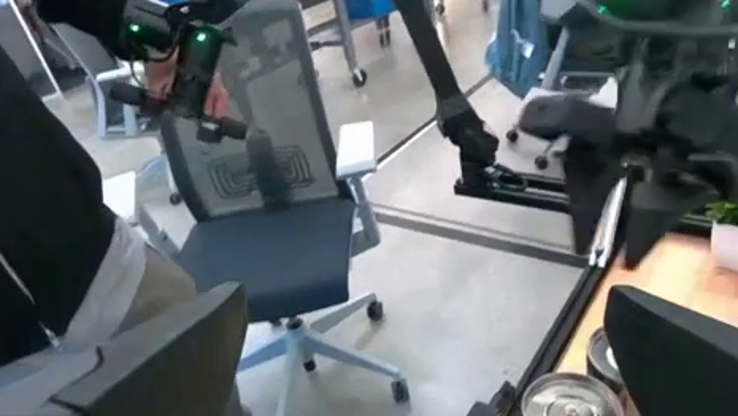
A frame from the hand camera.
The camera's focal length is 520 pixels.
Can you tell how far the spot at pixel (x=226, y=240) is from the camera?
Roughly 4.9 feet
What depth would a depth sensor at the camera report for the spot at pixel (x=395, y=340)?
Roughly 5.8 feet
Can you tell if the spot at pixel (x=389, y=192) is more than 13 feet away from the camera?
No
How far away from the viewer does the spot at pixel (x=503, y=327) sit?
Roughly 5.7 feet
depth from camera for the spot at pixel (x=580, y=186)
Roughly 1.2 feet
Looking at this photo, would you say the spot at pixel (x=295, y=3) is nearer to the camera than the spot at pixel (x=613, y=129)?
No
